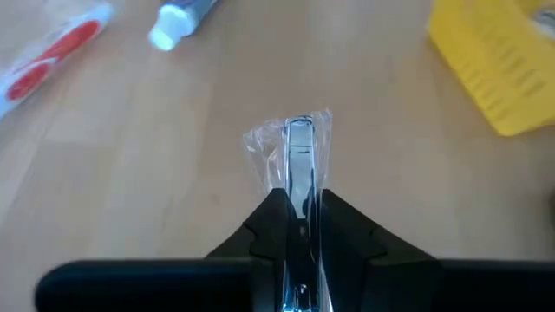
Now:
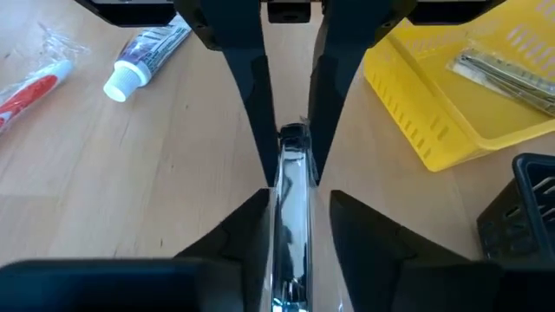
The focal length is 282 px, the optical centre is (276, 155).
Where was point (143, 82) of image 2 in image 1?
[189, 31]
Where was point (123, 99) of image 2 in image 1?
[169, 47]
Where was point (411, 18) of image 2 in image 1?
moved
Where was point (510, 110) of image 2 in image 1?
out of view
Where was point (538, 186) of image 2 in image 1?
out of view
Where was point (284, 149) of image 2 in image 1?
moved
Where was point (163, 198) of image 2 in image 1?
[214, 150]
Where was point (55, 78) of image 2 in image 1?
[98, 23]
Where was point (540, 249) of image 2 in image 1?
out of view
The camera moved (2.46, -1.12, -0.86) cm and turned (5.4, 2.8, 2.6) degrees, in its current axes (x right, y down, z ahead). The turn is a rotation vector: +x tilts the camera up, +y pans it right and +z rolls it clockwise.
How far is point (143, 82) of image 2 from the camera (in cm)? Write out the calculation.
In image 1: (189, 31)
Lens distortion: small
With the camera's turn undone = (189, 31) rotated by (-5.4, -2.8, -2.6) degrees = (172, 64)
Disparity in x = 172 - 143 = 29 px
Pixels from centre = 172 - 276 = -104 px
Depth = (focal length · move right - pixels from centre · move ahead) / disparity = (282 · 2.46 - (-104) · (-0.86)) / 29 = (693.72 - 89.44) / 29 = 604.28 / 29 = 20.8 cm
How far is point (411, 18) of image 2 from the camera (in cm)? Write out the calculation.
In image 1: it moved, so can't triangulate
Depth by eye ≈ 10.2 cm
